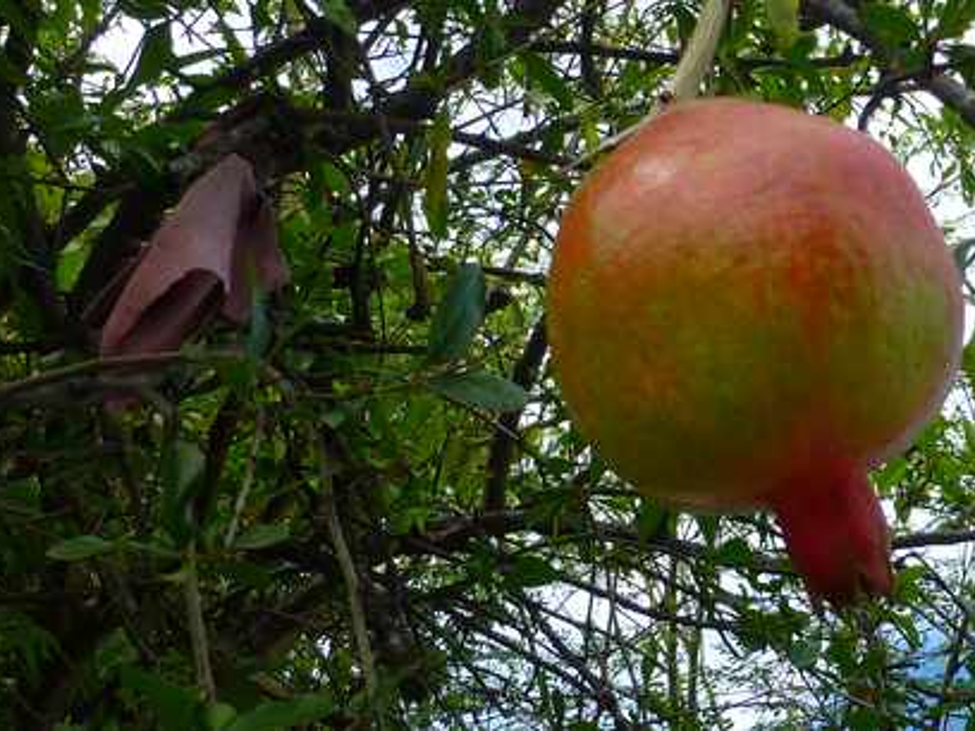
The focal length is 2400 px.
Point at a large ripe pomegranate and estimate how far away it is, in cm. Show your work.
Pixel: (758, 326)
Endpoints: (672, 111), (863, 593)
Size in pixels = √((863 − 672)² + (593 − 111)²) = 518 px
Physical size ≈ 8.6 cm
Depth = focal length × physical size ÷ size in pixels = 2400 × 8.6 ÷ 518 = 39.8 cm
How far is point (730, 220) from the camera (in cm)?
39.3
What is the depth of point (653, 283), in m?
0.392
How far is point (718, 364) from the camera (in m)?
0.387
